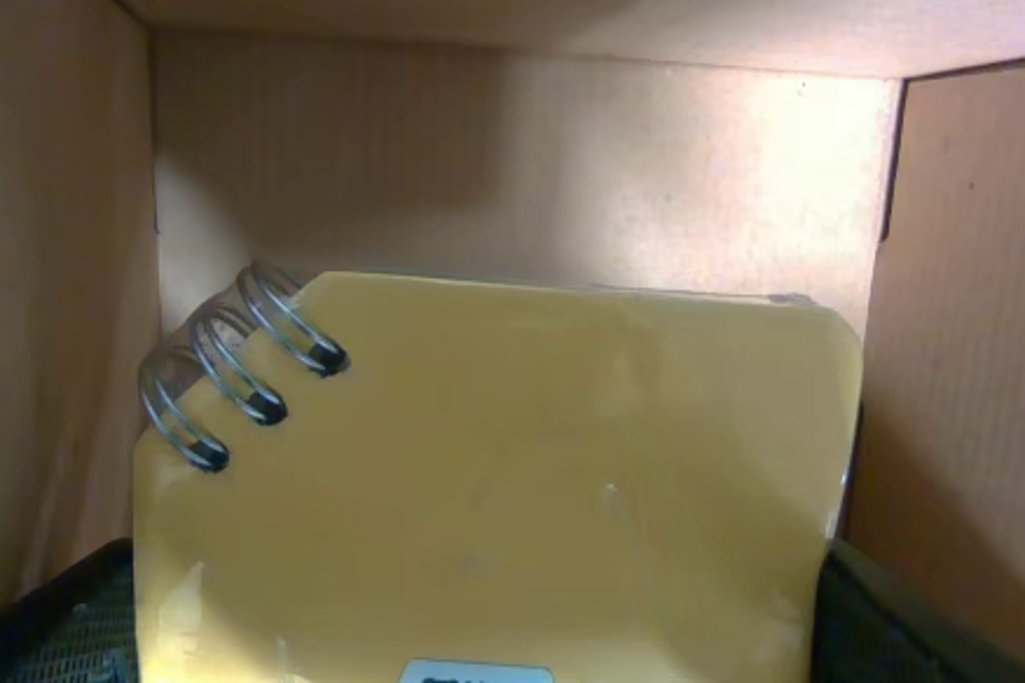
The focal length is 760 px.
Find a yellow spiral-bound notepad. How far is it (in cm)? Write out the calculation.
Pixel: (501, 548)
Edge pixels: (134, 504), (838, 504)
Apparent span = 838 - 134 = 704 px
Real span: about 7.6 cm
Depth = focal length * real span / apparent span = 760 * 7.6 / 704 = 8.2 cm
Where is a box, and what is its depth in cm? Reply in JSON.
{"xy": [539, 87], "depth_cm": 17.7}
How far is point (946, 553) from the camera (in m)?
0.186
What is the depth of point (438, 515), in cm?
8.2
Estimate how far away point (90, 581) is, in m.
0.079
